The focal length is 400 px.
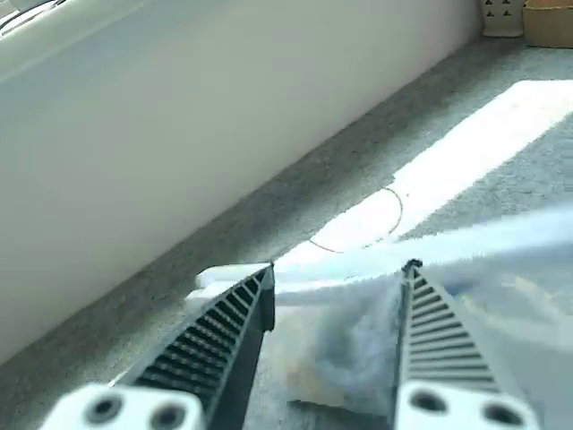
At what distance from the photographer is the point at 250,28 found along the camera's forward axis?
445mm

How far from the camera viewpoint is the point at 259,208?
19.47 inches

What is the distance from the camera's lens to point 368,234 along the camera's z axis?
1.251 feet

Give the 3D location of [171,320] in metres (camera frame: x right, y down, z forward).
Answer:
(-0.115, 0.106, 0.406)

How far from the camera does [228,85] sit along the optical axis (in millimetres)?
461

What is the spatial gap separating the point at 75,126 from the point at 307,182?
256mm

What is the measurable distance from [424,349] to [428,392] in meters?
0.016

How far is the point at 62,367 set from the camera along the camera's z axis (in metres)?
0.422

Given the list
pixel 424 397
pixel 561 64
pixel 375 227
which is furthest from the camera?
pixel 561 64

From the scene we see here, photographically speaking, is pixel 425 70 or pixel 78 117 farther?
pixel 425 70

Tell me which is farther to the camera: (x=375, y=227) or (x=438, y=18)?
(x=438, y=18)

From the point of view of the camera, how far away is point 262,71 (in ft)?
1.547

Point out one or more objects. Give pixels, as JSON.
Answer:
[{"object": "pouch", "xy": [466, 246]}]

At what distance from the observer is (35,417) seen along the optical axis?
0.385m

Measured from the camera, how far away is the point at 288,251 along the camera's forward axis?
0.411 m

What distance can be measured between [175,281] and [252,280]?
1.145 ft

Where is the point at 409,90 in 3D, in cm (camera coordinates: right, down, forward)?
(17.0, -17.3, 56.2)

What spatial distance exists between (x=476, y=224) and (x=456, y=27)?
37.2 centimetres
